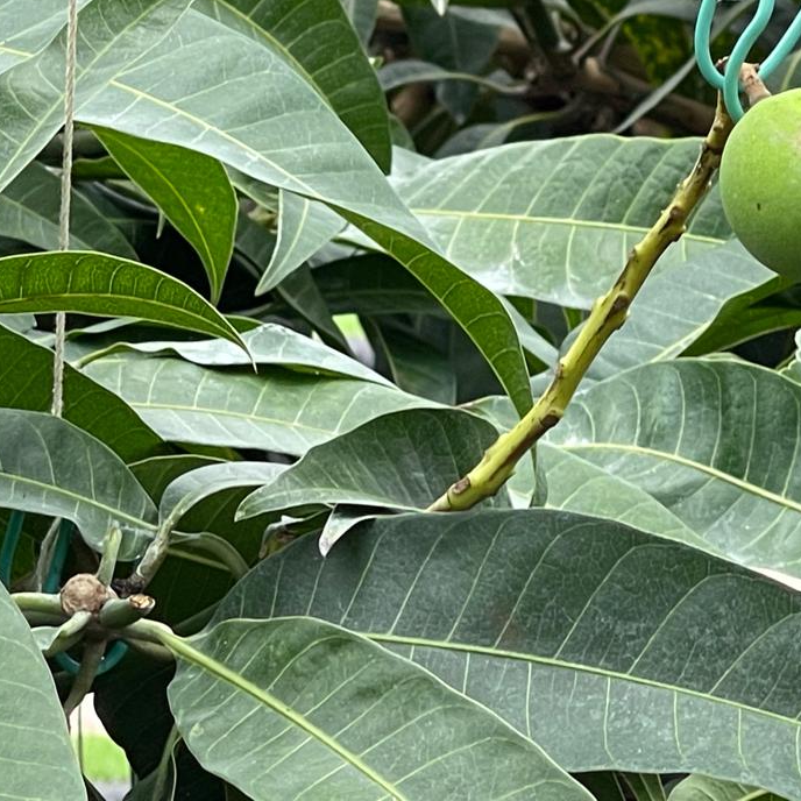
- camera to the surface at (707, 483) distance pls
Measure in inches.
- Its depth is about 41 inches.
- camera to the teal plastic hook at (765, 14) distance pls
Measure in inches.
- Its depth is about 33 inches.
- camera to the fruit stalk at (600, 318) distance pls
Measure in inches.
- Its depth is about 34 inches.
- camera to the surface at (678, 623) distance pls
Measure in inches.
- Its depth is about 35 inches.
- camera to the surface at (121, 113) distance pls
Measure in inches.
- Its depth is about 38 inches.
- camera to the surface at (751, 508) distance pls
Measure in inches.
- Its depth is about 41 inches.
